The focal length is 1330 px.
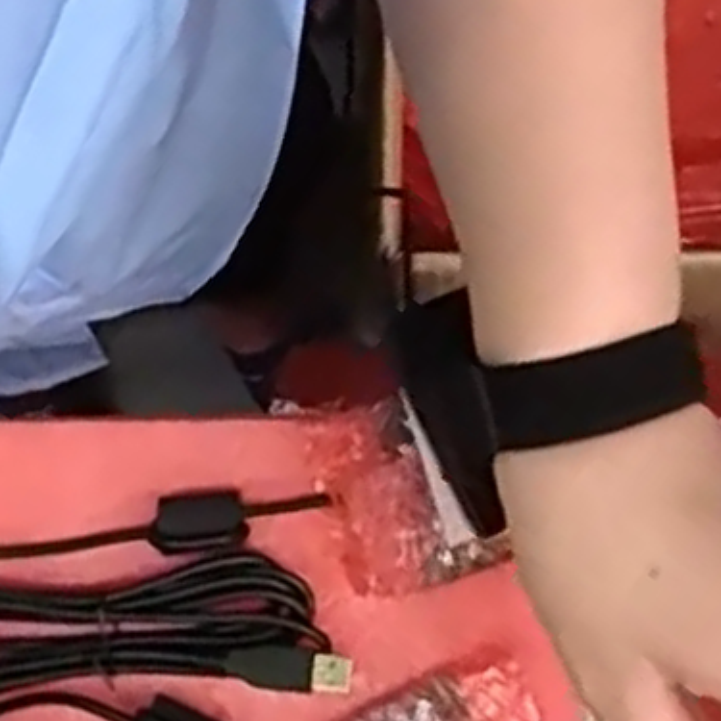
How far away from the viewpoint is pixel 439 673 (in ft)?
1.574

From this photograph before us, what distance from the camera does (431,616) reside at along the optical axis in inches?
19.07

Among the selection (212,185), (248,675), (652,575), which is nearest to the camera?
(652,575)

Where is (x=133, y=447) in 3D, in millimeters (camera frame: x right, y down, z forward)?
(-84, 32, 497)

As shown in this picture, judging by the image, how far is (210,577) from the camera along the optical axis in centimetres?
47.5

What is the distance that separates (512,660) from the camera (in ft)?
1.530

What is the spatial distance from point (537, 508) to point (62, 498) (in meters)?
0.229

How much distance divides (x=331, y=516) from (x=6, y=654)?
0.403 feet

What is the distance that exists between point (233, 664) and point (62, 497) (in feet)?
0.309

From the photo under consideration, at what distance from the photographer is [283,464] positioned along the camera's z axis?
19.32 inches

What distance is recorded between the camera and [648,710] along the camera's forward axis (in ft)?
1.070

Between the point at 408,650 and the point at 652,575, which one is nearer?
the point at 652,575

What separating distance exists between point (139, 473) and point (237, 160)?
0.437 feet

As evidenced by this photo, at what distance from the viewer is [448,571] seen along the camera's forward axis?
48.9cm

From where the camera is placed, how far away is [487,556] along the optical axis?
48.6 centimetres

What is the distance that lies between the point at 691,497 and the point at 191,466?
0.222 m

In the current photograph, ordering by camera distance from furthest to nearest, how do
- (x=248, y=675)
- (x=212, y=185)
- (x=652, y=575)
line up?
(x=212, y=185) > (x=248, y=675) > (x=652, y=575)

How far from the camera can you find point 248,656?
18.31 inches

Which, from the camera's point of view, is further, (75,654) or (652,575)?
(75,654)

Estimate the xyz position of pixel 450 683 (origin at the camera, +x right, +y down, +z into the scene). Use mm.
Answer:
(32, 115, 475)

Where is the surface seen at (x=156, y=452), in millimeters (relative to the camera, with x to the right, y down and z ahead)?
(-75, 34, 496)

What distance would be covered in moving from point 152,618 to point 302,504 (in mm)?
66
